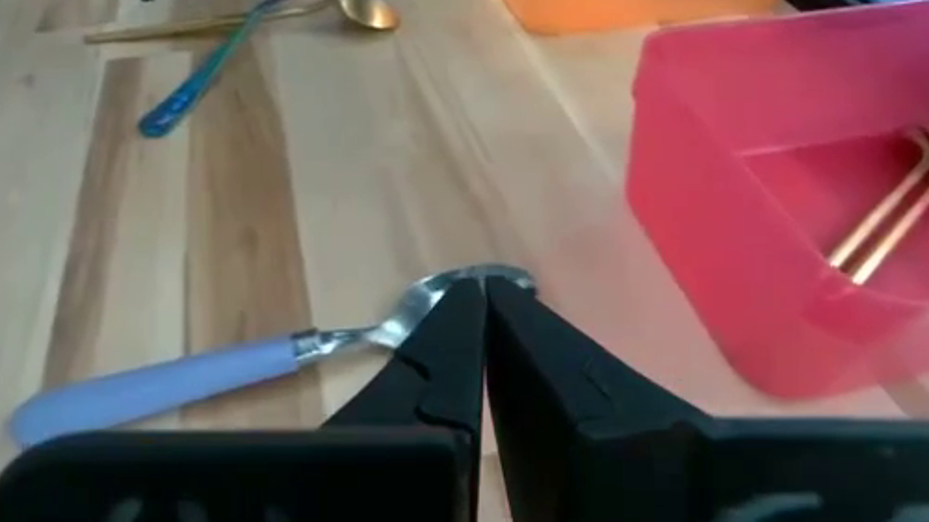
End to end, the pale blue handle near (95,404) spans about 0.09 meters.
The translucent pink bin near (781,97) lies at a distance from the gold spoon near (361,4) of about 0.22 meters.
Measured from the camera, the farther of the pale blue handle near (95,404) and the translucent pink bin near (781,97) is the translucent pink bin.
